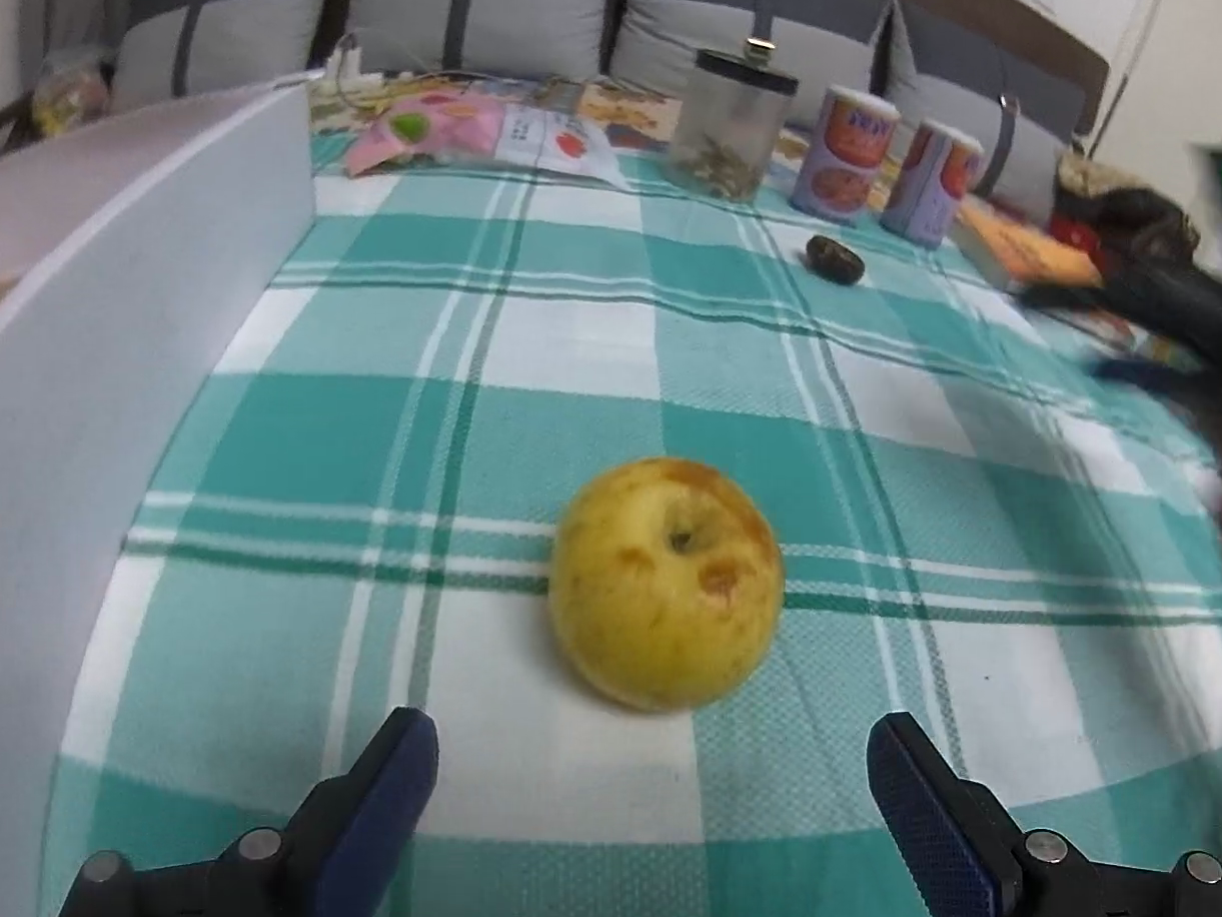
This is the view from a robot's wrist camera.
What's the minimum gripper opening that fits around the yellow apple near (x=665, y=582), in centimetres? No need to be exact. 6 centimetres
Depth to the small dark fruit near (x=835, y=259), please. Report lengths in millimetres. 369 millimetres
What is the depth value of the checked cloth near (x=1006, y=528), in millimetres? 262 millimetres
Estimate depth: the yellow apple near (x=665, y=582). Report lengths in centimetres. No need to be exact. 14 centimetres
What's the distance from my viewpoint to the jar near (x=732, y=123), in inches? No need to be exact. 16 inches
